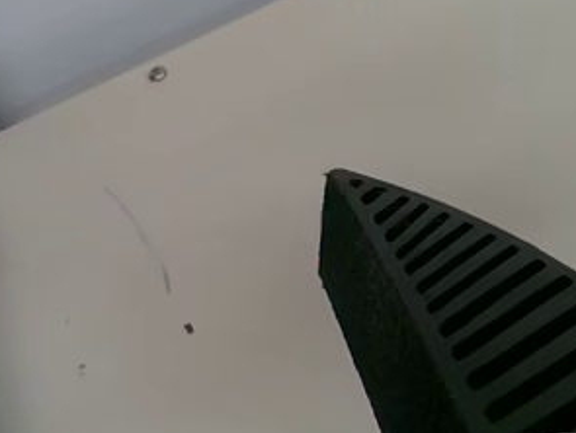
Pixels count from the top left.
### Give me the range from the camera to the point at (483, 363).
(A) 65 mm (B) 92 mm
(B) 92 mm

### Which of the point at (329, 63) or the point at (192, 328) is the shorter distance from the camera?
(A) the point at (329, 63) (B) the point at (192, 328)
(B) the point at (192, 328)

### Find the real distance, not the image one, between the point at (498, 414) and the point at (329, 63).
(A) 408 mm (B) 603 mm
(A) 408 mm

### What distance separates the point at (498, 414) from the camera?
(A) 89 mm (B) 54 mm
(A) 89 mm

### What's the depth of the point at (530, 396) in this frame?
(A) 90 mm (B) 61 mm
(A) 90 mm

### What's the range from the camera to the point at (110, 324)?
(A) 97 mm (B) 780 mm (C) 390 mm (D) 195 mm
(C) 390 mm

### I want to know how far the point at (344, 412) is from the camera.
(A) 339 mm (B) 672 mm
(A) 339 mm

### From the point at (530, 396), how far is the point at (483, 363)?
6 mm

